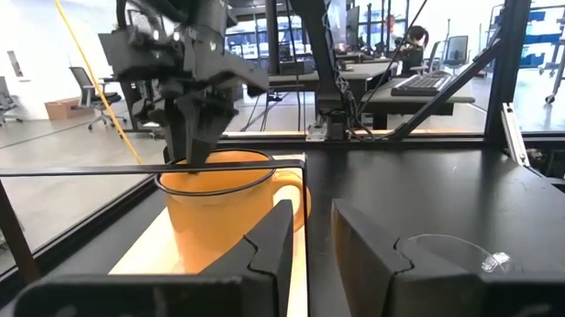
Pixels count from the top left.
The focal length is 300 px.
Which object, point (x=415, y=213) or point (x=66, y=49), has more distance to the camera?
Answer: Point (x=66, y=49).
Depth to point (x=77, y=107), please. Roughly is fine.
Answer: 5.43 meters.
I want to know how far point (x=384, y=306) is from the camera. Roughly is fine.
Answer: 0.06 meters.
